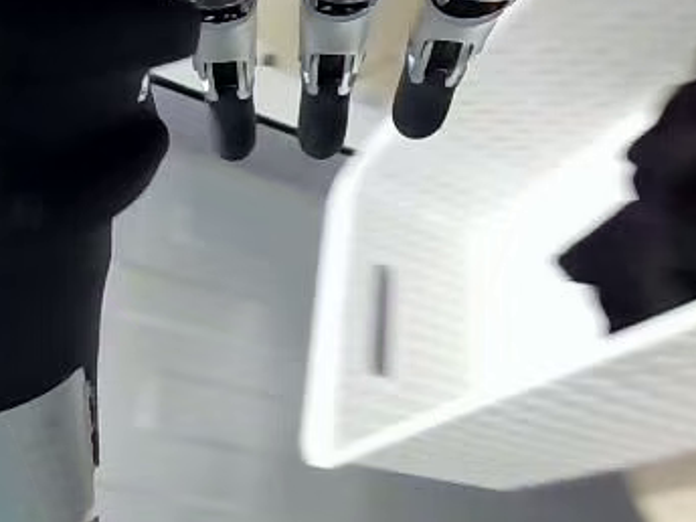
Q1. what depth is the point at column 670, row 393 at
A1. 25.4 cm

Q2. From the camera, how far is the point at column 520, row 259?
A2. 45.6 cm

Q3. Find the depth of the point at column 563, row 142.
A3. 42.5 cm

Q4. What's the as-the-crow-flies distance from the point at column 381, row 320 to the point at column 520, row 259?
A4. 10.7 cm

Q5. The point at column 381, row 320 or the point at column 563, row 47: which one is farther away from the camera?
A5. The point at column 381, row 320

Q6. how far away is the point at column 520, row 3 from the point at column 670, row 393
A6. 22.2 cm

